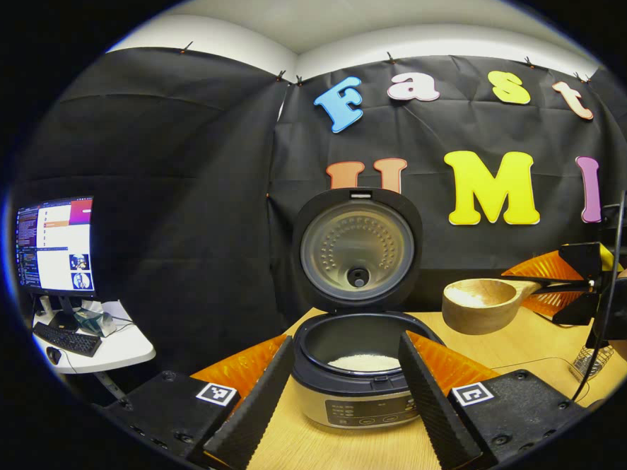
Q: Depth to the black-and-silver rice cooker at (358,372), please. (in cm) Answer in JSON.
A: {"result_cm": 18.6}
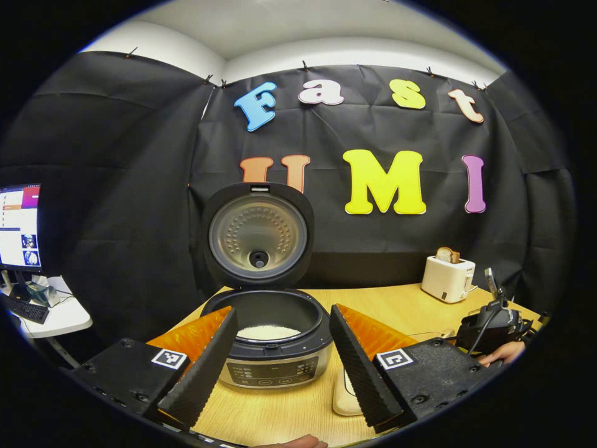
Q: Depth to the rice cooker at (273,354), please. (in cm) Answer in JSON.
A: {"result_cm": 17.4}
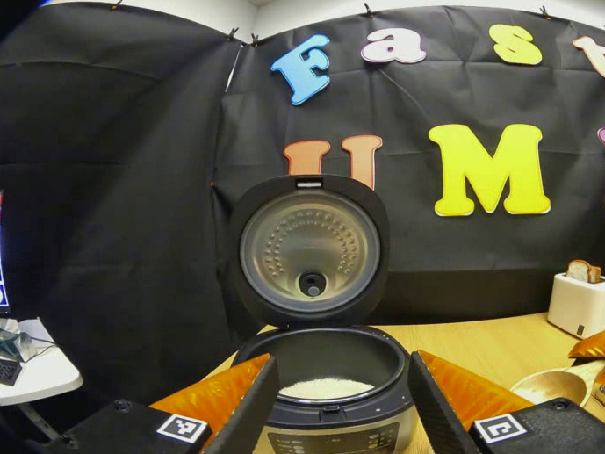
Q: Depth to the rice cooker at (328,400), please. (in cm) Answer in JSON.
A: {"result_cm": 18.7}
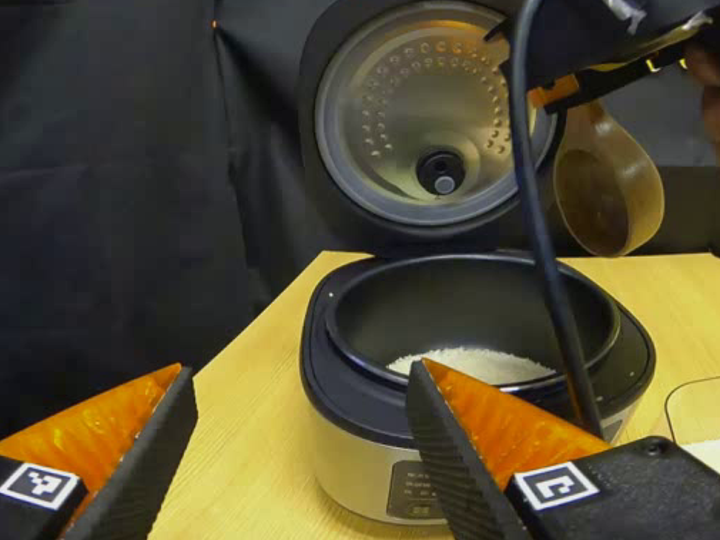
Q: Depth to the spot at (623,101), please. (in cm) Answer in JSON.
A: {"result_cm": 55.8}
